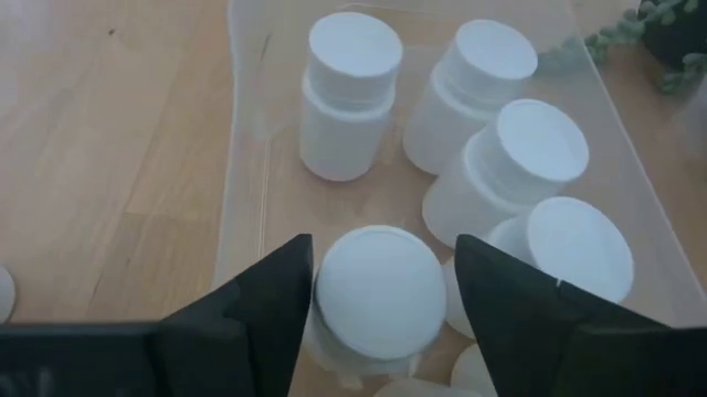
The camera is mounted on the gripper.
Prompt: For a student exercise: find the displacement, in the gripper frame, from the fingertips to the bottle at column 355, row 43.
Response: Left 1.0 centimeters, up 6.3 centimeters, forward 5.0 centimeters.

